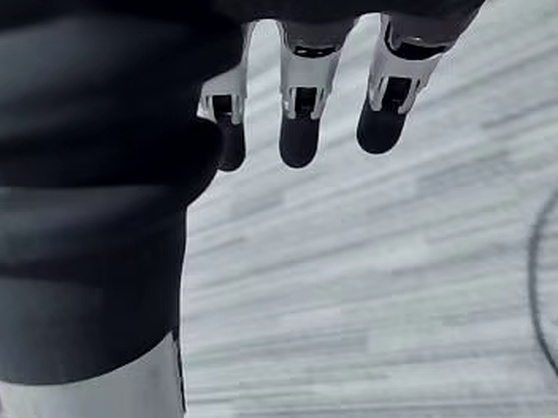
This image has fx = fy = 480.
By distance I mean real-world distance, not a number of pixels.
pixel [149, 285]–pixel [506, 24] distance ... 82.9 cm
which farther pixel [165, 260] vs pixel [506, 24] ... Pixel [506, 24]
camera depth of pixel [490, 121] ... 70.8 cm
pixel [477, 247] depth estimate ... 65.2 cm
line length pixel [438, 387] to pixel [490, 121] ... 36.7 cm
pixel [8, 401] to pixel [165, 260] dist ... 3.1 cm
pixel [149, 285] depth (from camera) ... 6.0 cm
camera depth of pixel [8, 401] ... 6.2 cm
